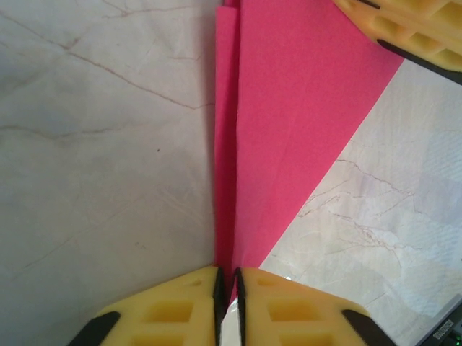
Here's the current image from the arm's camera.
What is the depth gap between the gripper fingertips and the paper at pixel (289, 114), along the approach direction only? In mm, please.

That'd be 23mm.

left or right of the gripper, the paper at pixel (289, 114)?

The paper at pixel (289, 114)? right.

